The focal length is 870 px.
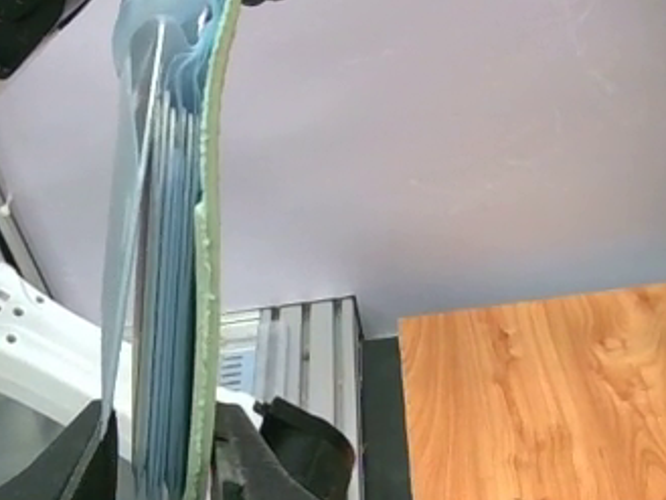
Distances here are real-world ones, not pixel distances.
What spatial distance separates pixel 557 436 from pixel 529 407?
0.113ft

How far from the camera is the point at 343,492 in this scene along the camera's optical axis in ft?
1.72

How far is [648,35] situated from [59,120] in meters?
0.46

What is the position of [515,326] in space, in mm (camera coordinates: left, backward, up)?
(-152, -768, -67)

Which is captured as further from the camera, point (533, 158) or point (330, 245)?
point (330, 245)

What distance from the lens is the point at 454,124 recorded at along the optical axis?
0.73 metres

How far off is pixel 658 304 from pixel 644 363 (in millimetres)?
70

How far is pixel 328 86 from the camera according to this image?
71.4cm

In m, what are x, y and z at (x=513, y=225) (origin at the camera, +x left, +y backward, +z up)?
(-0.153, -0.789, 0.020)

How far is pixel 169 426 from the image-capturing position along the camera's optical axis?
12.5 centimetres

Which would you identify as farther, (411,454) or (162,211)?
(411,454)

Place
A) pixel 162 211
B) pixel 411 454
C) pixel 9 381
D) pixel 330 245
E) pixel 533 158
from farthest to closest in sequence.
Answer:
pixel 330 245
pixel 533 158
pixel 411 454
pixel 9 381
pixel 162 211

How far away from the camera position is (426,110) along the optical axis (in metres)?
0.73

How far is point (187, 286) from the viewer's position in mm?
120

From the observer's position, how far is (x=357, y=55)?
0.70m

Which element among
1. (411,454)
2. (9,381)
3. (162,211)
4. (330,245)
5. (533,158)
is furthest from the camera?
(330,245)

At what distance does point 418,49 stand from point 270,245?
22.2 cm

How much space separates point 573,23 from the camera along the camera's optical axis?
2.250 ft

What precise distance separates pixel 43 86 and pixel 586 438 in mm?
504

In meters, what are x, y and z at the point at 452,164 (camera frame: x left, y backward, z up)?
(-0.097, -0.757, 0.070)

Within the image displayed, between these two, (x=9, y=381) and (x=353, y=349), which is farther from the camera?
(x=353, y=349)

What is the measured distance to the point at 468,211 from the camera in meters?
0.78

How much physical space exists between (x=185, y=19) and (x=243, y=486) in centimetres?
6.1
